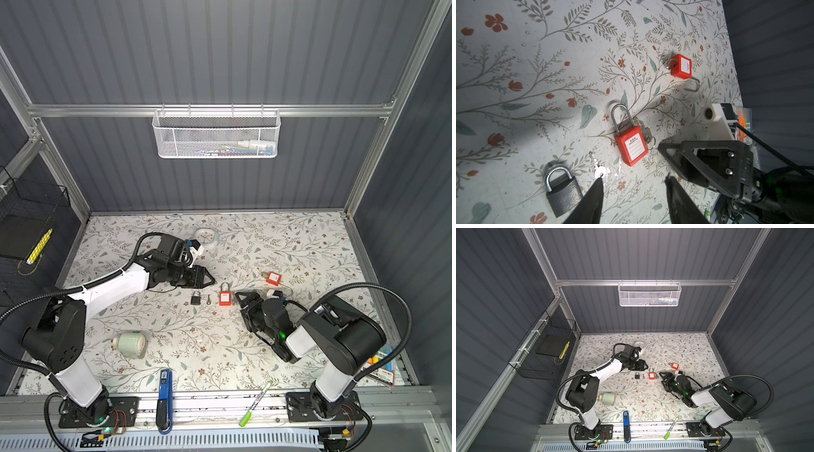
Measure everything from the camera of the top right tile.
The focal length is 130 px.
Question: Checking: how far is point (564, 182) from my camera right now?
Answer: 151 millimetres

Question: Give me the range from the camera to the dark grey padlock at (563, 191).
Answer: 144 millimetres

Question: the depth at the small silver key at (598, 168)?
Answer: 179 millimetres

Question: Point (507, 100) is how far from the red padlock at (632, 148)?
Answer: 155 millimetres

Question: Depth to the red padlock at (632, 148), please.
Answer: 188 millimetres

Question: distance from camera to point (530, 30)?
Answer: 143 millimetres

